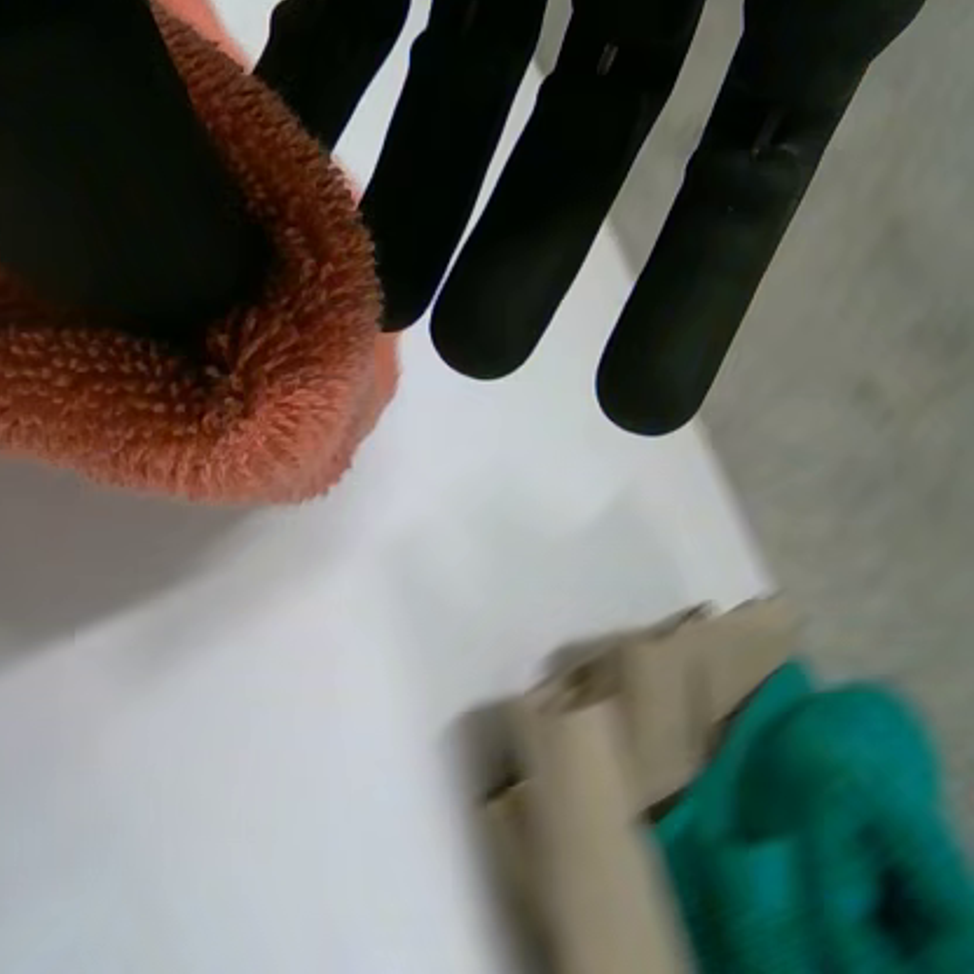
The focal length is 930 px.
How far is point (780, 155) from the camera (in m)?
0.117
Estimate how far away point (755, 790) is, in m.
0.279
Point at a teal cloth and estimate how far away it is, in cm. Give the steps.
Position in the image: (813, 858)
Endpoints: (685, 913), (941, 802)
Size in the image = √((941 - 685)² + (913 - 802)²) = 279 px
Physical size ≈ 7.4 cm
Depth = focal length × physical size / size in the image = 930 × 7.4 / 279 = 24.7 cm
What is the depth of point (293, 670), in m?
0.238
